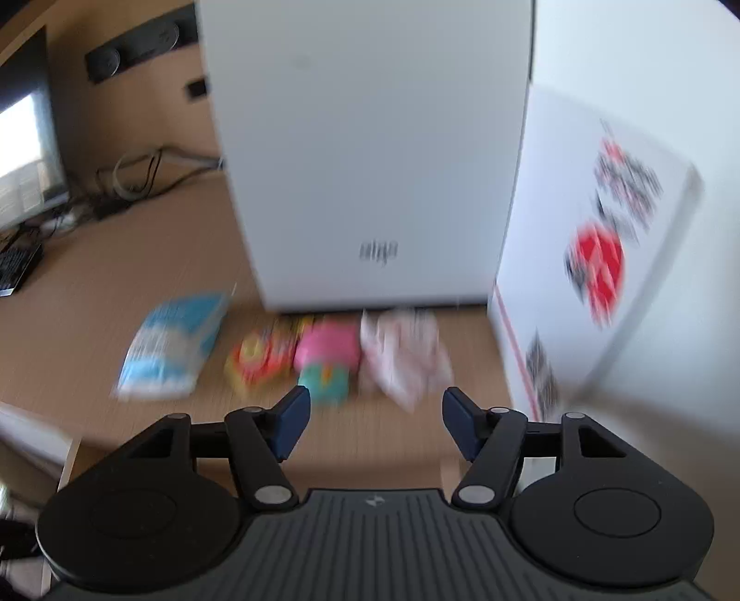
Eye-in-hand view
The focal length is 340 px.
**Let me know the depth of the spot at (544, 310).**
Its depth is about 188 mm.

**Guess how far the spot at (197, 223) is from the lens.**
It's 491 mm away.

**Is the spot at (401, 420) out past 200 mm from the camera?**
yes

**Which one's nearer, the spot at (590, 318) or the spot at (385, 243)?**
The spot at (590, 318) is nearer.

**The spot at (573, 98) — depth?**
Around 123 mm.

**Depth reading at the spot at (178, 437)?**
It's 75 mm away.

